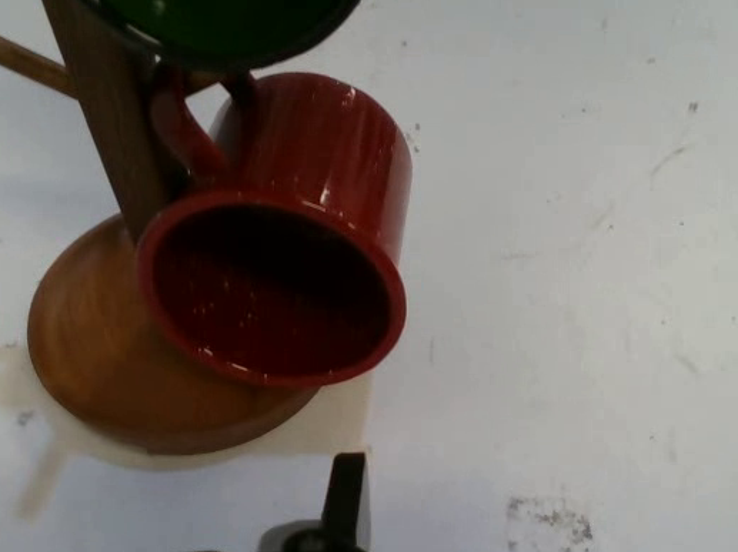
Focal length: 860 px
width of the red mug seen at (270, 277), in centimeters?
9 cm
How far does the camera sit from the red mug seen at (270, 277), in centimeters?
38 cm
